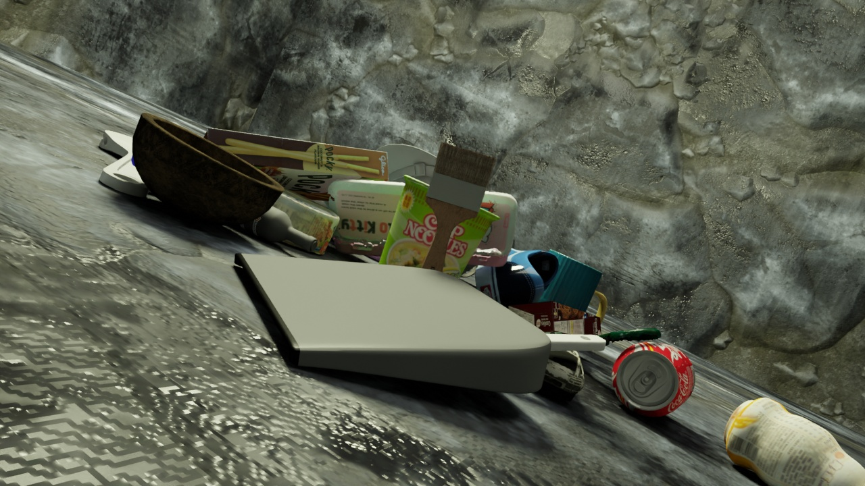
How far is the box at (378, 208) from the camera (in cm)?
68.3
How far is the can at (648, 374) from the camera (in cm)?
56.9
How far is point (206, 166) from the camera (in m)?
0.47
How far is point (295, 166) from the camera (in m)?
0.65
